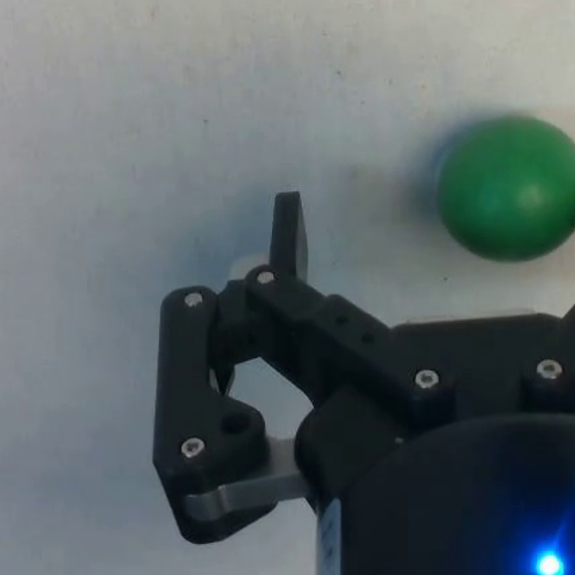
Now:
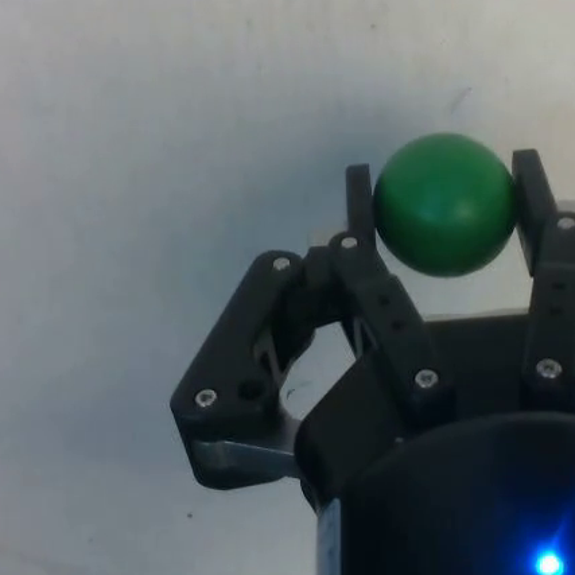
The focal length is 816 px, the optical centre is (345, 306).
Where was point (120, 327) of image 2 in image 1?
[61, 409]
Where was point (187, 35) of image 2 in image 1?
[115, 91]
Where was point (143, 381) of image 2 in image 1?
[93, 462]
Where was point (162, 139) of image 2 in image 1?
[93, 207]
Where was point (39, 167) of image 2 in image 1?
out of view
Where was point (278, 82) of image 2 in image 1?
[227, 140]
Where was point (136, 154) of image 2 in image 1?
[64, 224]
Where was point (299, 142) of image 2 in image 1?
[257, 204]
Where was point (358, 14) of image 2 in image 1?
[320, 60]
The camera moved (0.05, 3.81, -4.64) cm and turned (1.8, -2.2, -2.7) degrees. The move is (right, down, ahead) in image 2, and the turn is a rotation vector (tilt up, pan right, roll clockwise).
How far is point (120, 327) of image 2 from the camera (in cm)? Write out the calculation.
Match in image 1: (61, 409)
Lens distortion: small
Corrected for the turn = (61, 409) rotated by (-1.8, 2.2, 2.7) degrees = (89, 421)
Disparity in y = 421 - 327 = 94 px
Pixels from centre = 421 - 306 = 115 px
Depth = (focal length * move down - pixels from centre * move ahead) / disparity = (816 * 3.81 - 115 * (-4.64)) / 94 = (3108.96 - (-533.6)) / 94 = 3642.56 / 94 = 38.8 cm
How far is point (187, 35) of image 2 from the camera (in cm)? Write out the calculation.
Match in image 1: (115, 91)
Lens distortion: small
Corrected for the turn = (115, 91) rotated by (-1.8, 2.2, 2.7) degrees = (160, 110)
Disparity in y = 110 - 35 = 75 px
Pixels from centre = 110 - 306 = -196 px
Depth = (focal length * move down - pixels from centre * move ahead) / disparity = (816 * 3.81 - (-196) * (-4.64)) / 75 = (3108.96 - 909.44) / 75 = 2199.52 / 75 = 29.3 cm
